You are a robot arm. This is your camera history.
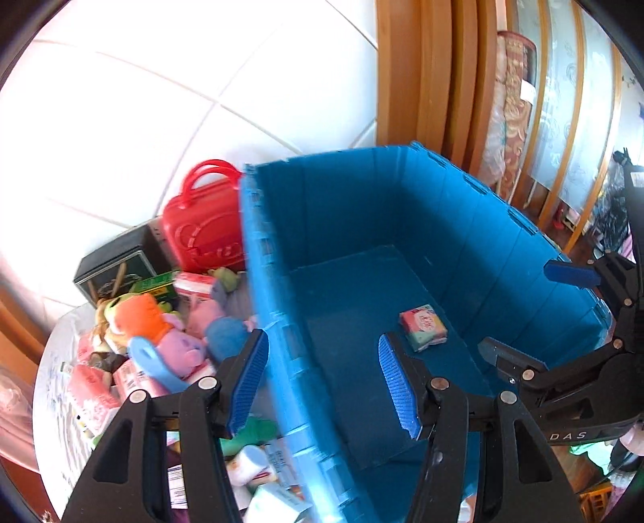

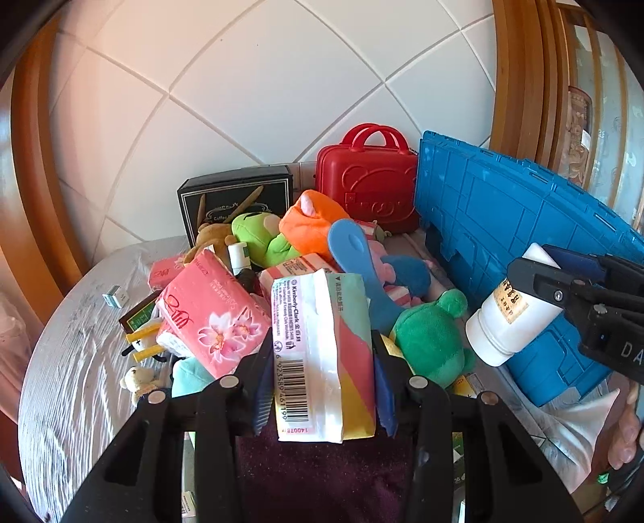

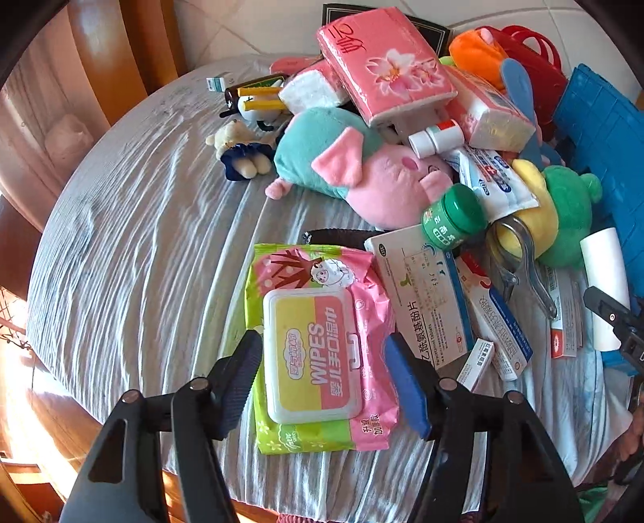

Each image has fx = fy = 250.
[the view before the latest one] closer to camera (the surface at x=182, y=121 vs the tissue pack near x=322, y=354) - The tissue pack near x=322, y=354
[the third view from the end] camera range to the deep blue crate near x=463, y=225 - 0.417 meters
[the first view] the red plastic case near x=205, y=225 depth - 0.502 meters
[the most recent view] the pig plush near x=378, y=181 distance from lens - 0.191 meters
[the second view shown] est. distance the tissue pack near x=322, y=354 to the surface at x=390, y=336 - 0.218 meters
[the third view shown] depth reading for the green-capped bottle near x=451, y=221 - 0.157 meters
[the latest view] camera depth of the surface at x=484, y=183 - 0.166 meters
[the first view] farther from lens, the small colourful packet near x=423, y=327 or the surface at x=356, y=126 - The surface at x=356, y=126
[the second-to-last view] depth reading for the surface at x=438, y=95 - 0.570 meters
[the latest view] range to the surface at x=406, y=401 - 0.078 meters
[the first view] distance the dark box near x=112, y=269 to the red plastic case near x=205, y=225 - 0.299 meters
